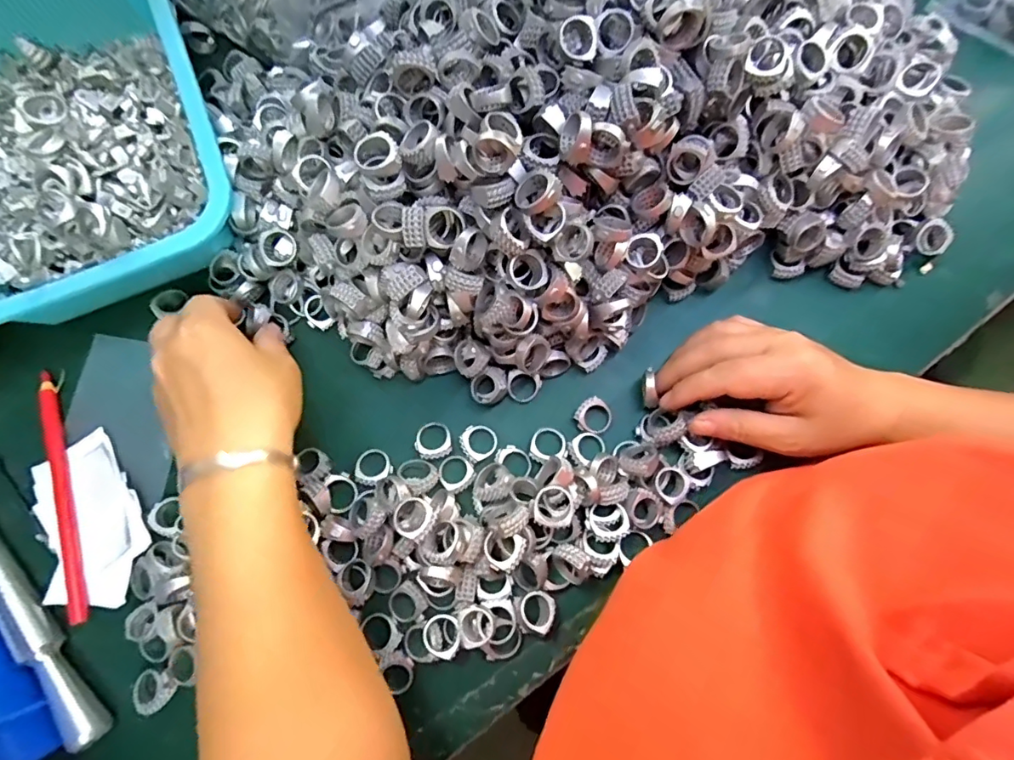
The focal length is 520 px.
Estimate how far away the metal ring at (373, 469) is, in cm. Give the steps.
Endpoints: (354, 467), (393, 467)
Real span ≈ 2.5 cm
Span in the image = 393 − 354 = 39 px
Distance = focal length × real span / span in the image = 520 × 2.5 / 39 = 33.3 cm
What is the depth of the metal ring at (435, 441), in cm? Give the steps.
Endpoints: (414, 441), (452, 441)
Real span ≈ 2.5 cm
Span in the image = 452 − 414 = 38 px
Distance = focal length × real span / span in the image = 520 × 2.5 / 38 = 34.2 cm
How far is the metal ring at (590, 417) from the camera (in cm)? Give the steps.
Endpoints: (580, 429), (606, 403)
Real span ≈ 2.4 cm
Span in the image = √((606 − 580)² + (429 − 403)²) = 37 px
Distance = focal length × real span / span in the image = 520 × 2.4 / 37 = 33.7 cm
